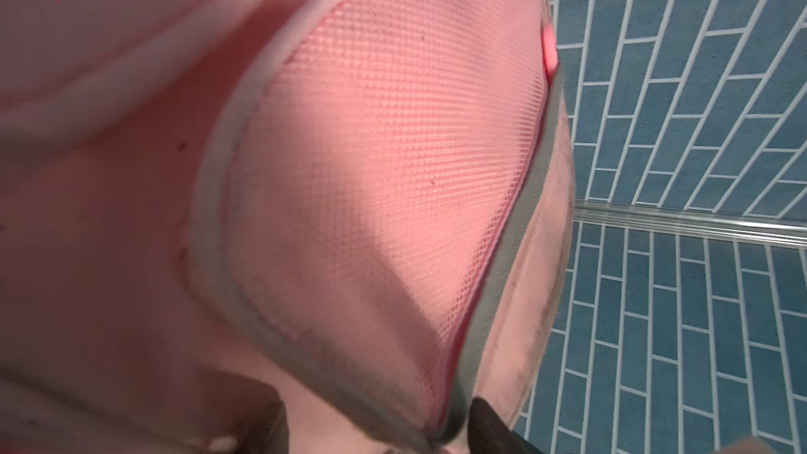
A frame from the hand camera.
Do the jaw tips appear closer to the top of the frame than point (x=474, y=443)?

Yes.

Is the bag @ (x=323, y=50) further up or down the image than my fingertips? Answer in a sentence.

The bag @ (x=323, y=50) is further up in the image.

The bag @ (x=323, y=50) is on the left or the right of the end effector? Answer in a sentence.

Horizontally, the bag @ (x=323, y=50) is offset from the gripper to the left.

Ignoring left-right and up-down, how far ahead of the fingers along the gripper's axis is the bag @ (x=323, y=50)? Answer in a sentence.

Only counting the approach direction, the bag @ (x=323, y=50) is forward of the fingertip plane by 0.7 in.

